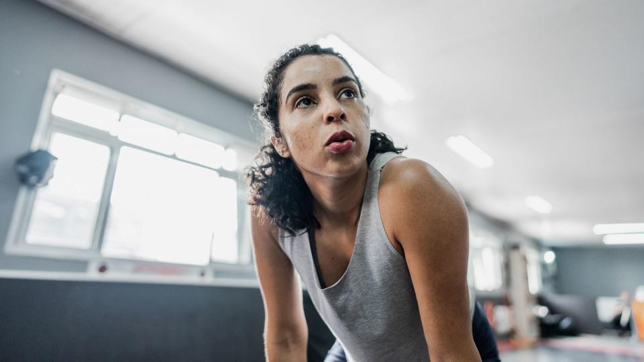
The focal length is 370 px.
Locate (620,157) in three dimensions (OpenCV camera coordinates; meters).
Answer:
(4.50, -0.35, 5.52)

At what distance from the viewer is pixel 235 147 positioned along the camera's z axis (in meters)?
4.29

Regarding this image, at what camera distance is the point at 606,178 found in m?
6.43

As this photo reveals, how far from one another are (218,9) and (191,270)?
95.5 inches

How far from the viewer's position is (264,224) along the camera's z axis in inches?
44.4

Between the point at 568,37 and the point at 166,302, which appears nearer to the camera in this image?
the point at 166,302

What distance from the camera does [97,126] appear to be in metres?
3.21

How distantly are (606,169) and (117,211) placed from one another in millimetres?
7046

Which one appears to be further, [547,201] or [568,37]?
[547,201]

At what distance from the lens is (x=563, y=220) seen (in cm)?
964

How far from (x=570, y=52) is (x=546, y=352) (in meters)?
5.23

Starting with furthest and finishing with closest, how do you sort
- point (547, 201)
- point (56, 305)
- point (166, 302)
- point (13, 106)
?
point (547, 201), point (13, 106), point (166, 302), point (56, 305)

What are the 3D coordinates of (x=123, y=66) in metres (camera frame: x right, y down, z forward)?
(-1.80, -1.04, 3.32)

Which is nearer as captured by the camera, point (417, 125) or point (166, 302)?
point (166, 302)

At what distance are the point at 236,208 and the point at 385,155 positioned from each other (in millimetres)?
3517

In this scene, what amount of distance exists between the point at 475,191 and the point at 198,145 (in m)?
5.91

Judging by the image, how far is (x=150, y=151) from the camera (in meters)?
3.56

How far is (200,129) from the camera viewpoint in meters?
3.91

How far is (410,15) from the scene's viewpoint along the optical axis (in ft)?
9.32

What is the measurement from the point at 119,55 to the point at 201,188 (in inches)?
58.5

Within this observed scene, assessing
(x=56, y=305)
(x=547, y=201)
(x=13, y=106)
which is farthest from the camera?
(x=547, y=201)

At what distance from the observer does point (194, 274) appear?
3.66 metres

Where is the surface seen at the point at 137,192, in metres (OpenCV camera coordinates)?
(-1.73, 0.11, 3.45)
